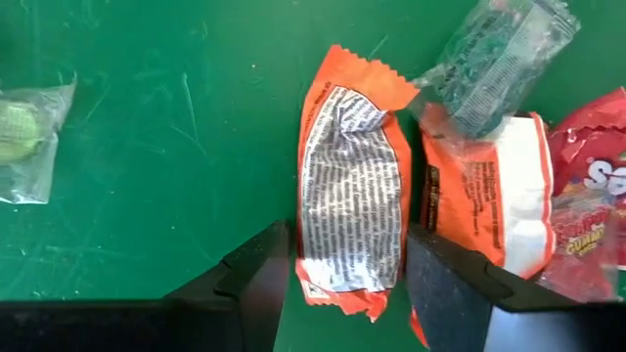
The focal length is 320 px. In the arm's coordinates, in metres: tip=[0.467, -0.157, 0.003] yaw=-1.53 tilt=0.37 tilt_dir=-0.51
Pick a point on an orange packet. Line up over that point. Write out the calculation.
Orange packet: pixel (353, 147)
Spot straight below the gripper: (344, 234)
Error right in the picture ≈ -0.002 m
Error up in the picture ≈ 0.029 m
Picture right, in the arm's axes = (cos(yaw), sin(yaw)) = (cos(-1.53), sin(-1.53)) = (0.041, -0.999)
Picture up, in the arm's axes = (-sin(yaw), cos(yaw)) = (0.999, 0.041)
Move = error right · picture right + error up · picture up = -0.002 · (0.041, -0.999) + 0.029 · (0.999, 0.041) = (0.029, 0.003) m
Goal = tip + move = (0.467, -0.157) + (0.029, 0.003) = (0.496, -0.154) m
Length of the move = √(0.029² + 0.003²) = 0.029 m
Lined up to begin with (within 0.02 m)? 0.029 ≥ 0.02, so no
